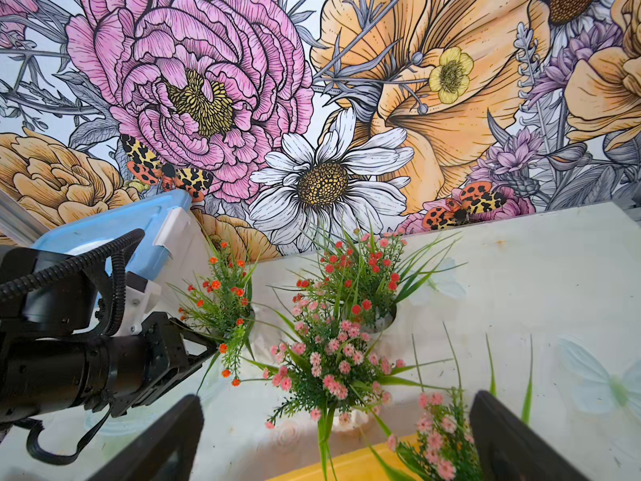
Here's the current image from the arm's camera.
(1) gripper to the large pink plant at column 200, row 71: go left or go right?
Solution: Left
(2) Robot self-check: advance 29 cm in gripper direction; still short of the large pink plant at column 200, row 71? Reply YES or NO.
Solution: YES
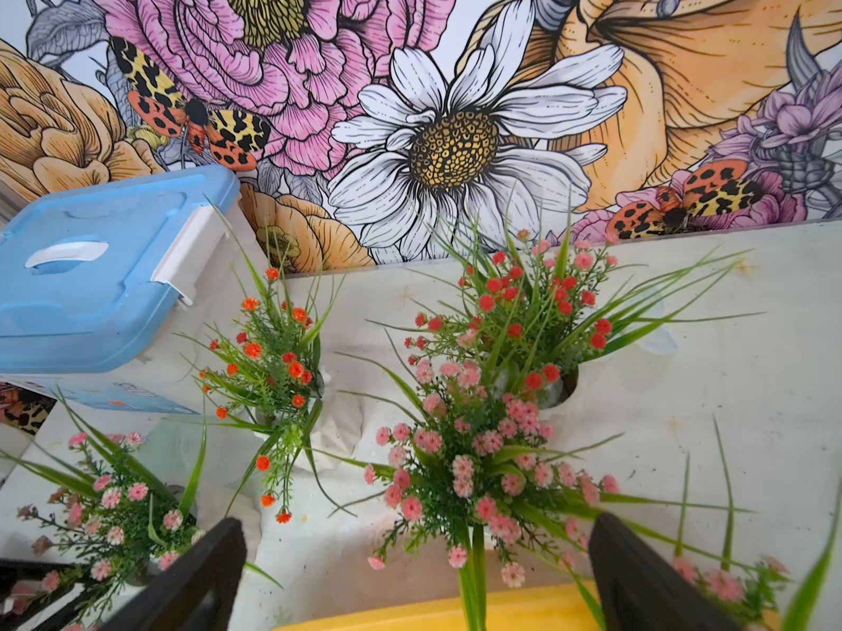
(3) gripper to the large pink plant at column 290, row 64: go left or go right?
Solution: Left
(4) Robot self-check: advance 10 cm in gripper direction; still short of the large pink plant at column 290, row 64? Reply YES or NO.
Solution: YES
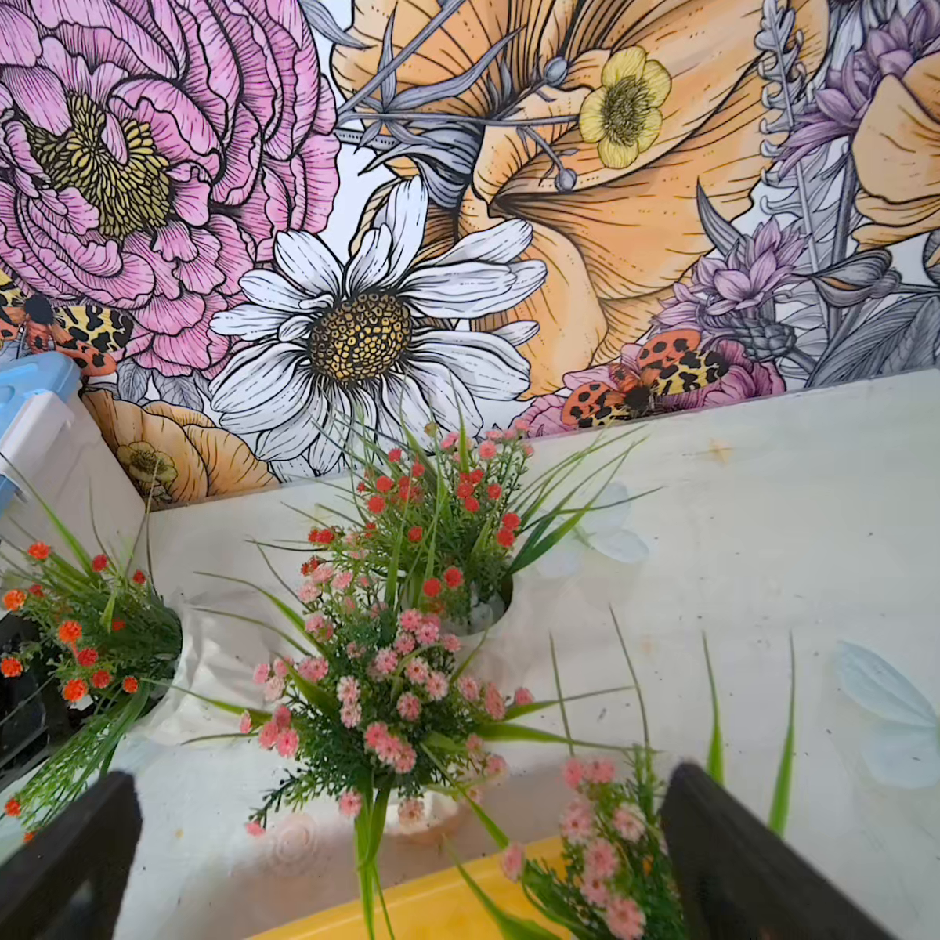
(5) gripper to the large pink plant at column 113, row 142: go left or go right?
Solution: Left
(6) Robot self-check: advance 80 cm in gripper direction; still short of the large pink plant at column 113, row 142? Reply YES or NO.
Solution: NO
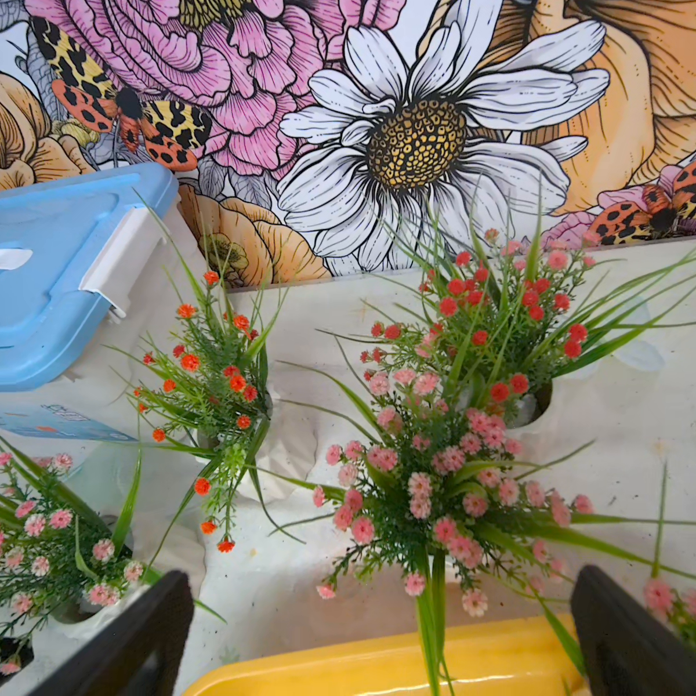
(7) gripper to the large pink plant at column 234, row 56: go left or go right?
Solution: Left
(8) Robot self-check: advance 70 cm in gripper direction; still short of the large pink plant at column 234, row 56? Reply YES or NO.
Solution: NO
